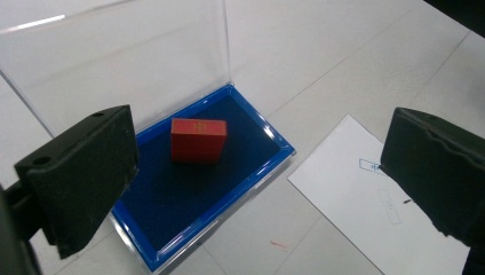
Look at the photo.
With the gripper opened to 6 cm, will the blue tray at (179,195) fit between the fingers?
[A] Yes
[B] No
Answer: B
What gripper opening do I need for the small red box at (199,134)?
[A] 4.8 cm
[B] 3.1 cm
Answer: B
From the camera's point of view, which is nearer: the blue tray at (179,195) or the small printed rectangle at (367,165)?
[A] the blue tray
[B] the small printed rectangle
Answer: A
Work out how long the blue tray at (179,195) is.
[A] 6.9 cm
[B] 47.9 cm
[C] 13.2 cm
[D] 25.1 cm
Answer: C
